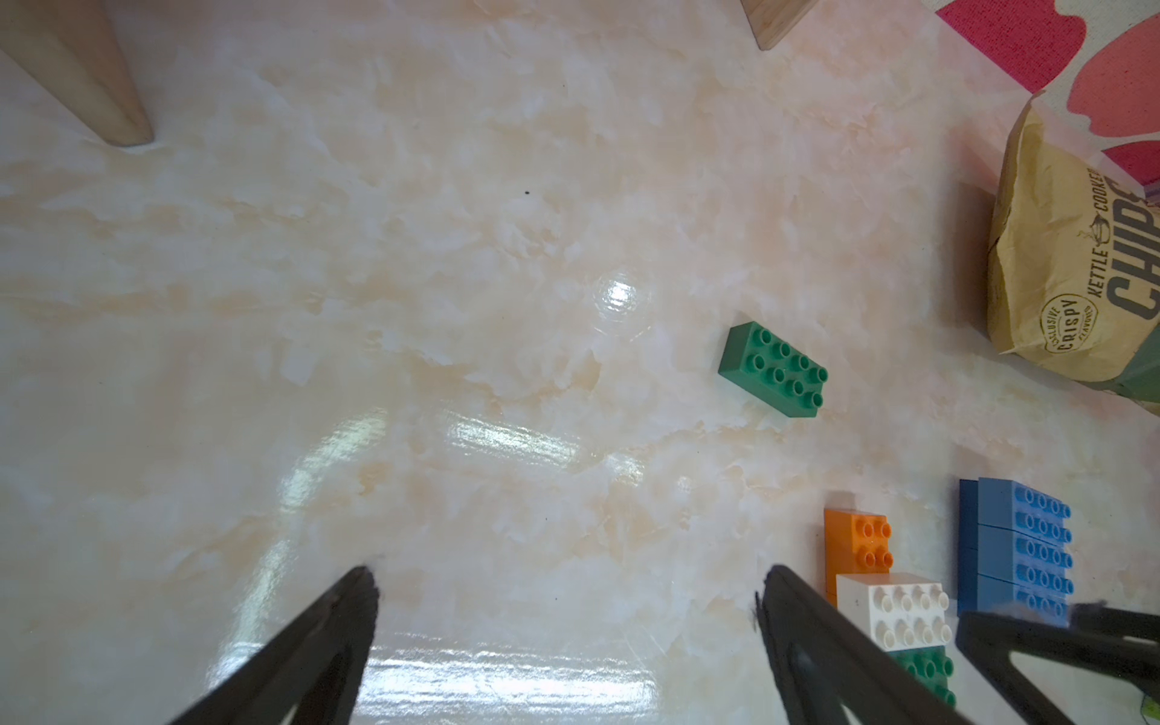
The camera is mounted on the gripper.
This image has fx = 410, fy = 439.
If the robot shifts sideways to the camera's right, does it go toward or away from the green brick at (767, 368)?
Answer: toward
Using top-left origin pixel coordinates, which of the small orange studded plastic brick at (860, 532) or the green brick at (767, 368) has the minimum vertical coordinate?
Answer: the green brick
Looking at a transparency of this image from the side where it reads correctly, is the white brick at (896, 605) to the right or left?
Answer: right
